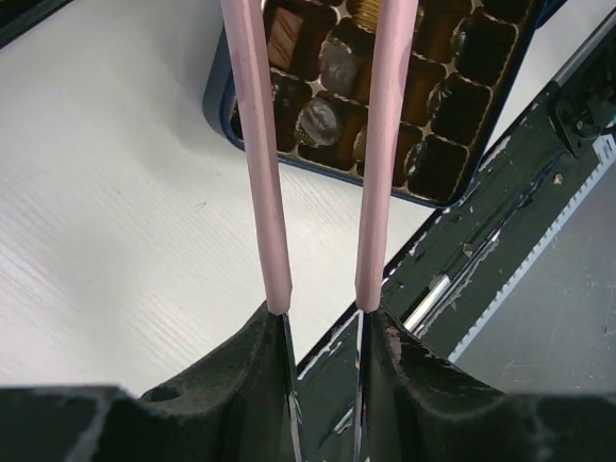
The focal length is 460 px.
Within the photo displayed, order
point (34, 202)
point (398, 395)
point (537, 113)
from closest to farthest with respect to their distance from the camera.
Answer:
point (398, 395)
point (34, 202)
point (537, 113)

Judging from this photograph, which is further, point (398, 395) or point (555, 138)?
point (555, 138)

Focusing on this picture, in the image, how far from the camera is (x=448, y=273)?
414mm

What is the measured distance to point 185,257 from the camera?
31.3cm

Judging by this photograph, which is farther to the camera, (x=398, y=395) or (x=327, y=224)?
(x=327, y=224)

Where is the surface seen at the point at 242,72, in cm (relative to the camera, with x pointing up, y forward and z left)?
(3.1, 9.1, 1.3)

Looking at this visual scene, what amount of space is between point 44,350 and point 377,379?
26.8cm

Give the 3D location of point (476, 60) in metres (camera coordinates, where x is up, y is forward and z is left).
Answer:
(0.113, 0.300, -0.111)

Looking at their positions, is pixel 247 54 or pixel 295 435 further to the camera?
pixel 295 435

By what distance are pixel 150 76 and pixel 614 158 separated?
47.7 centimetres

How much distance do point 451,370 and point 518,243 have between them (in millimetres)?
406

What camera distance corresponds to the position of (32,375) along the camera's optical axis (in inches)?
11.24

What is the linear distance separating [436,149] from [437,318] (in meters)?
0.17

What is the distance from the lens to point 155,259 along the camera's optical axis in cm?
30.4

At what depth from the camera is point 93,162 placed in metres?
0.28

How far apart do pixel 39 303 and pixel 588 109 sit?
1.604ft

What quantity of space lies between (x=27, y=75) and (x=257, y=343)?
24.1cm

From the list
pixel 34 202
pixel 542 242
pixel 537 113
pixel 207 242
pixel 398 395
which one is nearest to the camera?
pixel 398 395

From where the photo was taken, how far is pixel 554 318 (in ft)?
1.61

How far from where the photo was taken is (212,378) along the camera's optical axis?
79 mm

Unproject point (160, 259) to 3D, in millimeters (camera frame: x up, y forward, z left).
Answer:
(-19, 306, 96)

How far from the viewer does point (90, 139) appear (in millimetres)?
277

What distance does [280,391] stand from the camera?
104mm
